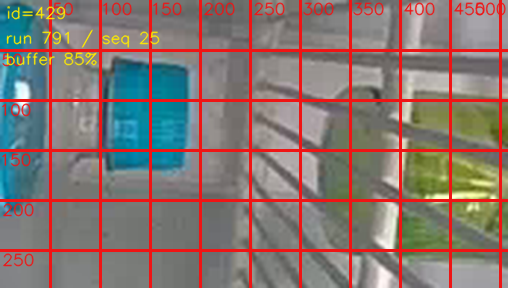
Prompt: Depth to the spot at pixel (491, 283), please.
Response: about 425 mm

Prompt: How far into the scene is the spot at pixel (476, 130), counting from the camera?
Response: about 200 mm

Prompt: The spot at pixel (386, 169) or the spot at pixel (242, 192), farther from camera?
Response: the spot at pixel (242, 192)

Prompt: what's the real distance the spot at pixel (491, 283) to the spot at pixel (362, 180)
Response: about 266 mm

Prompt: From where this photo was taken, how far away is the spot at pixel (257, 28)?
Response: about 357 mm

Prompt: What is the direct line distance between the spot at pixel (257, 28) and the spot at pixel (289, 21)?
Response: about 23 mm

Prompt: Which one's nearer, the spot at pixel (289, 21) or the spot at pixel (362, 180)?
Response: the spot at pixel (362, 180)

